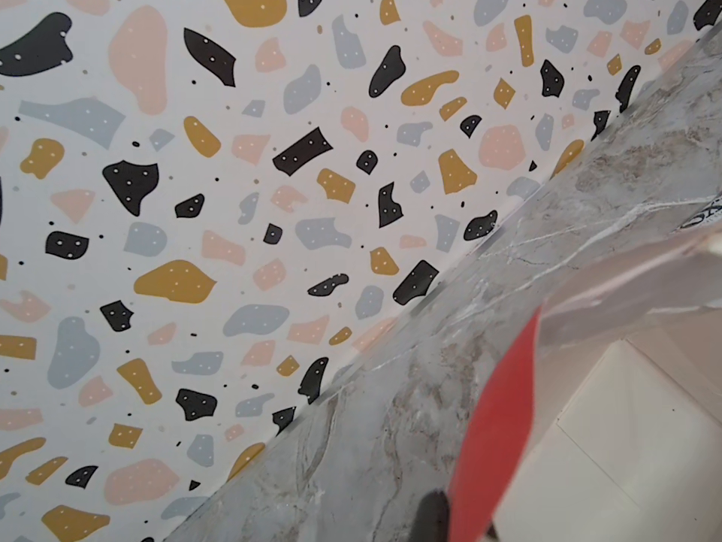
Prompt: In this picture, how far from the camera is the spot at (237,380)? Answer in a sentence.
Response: The camera sees the spot at (237,380) at a depth of 56.6 centimeters.

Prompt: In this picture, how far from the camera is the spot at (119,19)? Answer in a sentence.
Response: The camera sees the spot at (119,19) at a depth of 41.1 centimeters.

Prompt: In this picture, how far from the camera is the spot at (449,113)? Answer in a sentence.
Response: The camera sees the spot at (449,113) at a depth of 51.7 centimeters.

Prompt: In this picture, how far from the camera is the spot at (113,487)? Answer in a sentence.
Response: The camera sees the spot at (113,487) at a depth of 56.9 centimeters.

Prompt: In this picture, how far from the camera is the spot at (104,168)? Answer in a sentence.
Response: The camera sees the spot at (104,168) at a depth of 45.0 centimeters.

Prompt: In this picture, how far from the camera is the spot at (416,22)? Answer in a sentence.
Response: The camera sees the spot at (416,22) at a depth of 47.0 centimeters.

